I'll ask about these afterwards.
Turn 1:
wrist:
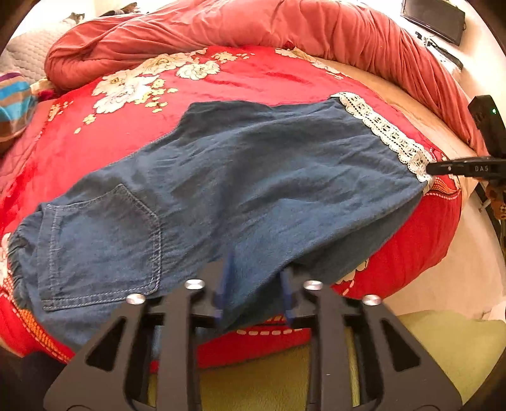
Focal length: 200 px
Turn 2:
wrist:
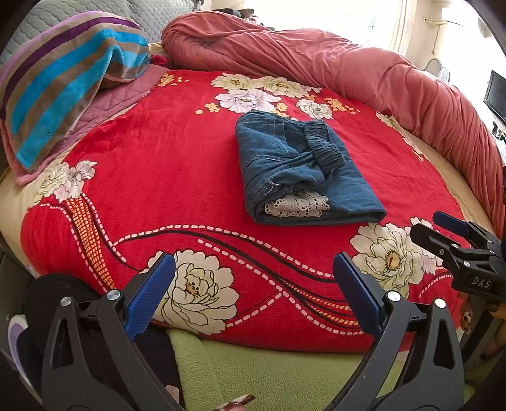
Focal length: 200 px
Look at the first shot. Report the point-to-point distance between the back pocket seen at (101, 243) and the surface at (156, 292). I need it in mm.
~64 millimeters
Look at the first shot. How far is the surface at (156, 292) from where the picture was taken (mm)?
~113 millimeters
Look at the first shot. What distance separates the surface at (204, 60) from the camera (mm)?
~404 millimeters
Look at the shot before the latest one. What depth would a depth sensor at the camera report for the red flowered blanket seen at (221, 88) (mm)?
~307 millimeters
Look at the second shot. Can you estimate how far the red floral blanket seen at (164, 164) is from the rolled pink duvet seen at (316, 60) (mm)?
~624 millimeters
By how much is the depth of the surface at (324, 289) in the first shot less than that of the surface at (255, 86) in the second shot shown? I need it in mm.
430 millimeters
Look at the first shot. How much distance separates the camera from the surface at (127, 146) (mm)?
~207 millimeters
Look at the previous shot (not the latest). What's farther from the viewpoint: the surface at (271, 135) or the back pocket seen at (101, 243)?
the surface at (271, 135)
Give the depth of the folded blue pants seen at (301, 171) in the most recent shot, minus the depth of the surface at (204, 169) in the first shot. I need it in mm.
28 millimeters
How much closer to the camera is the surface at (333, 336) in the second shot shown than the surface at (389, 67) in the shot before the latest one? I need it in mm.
311 millimeters
